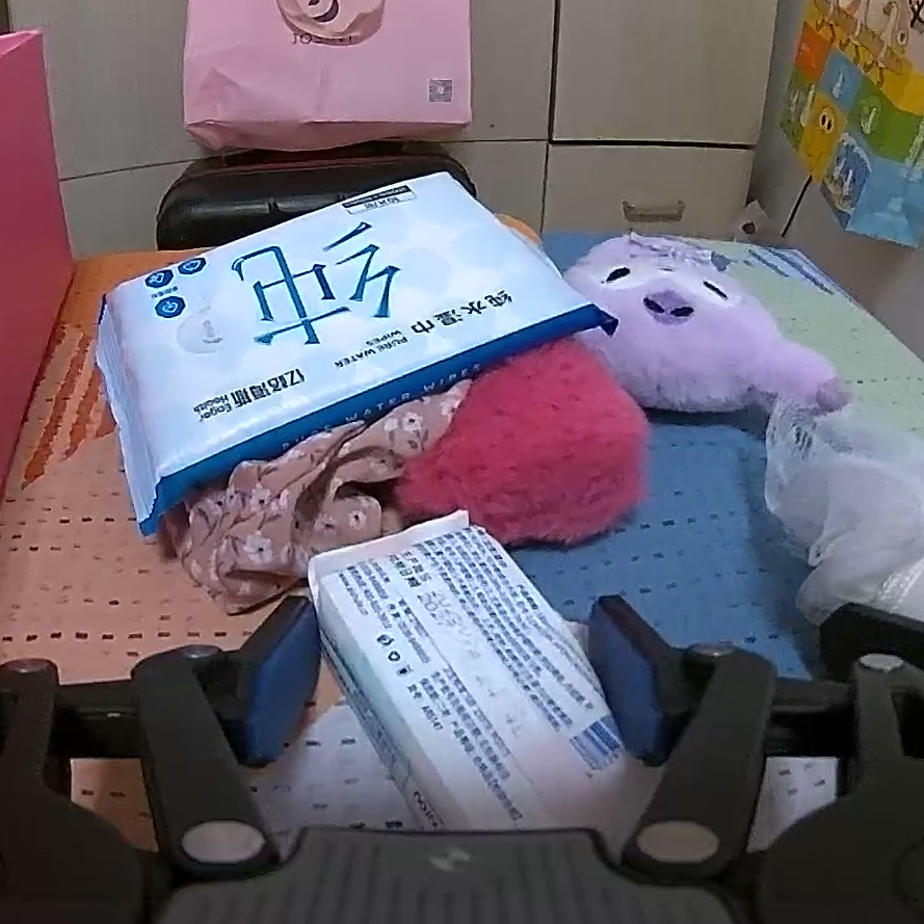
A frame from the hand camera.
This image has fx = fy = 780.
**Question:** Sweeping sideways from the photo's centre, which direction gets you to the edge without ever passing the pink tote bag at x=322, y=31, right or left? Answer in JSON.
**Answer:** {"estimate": "right"}

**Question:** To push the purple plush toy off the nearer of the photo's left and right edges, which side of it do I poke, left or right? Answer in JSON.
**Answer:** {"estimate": "left"}

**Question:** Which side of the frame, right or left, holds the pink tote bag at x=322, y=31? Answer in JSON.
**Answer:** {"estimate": "left"}

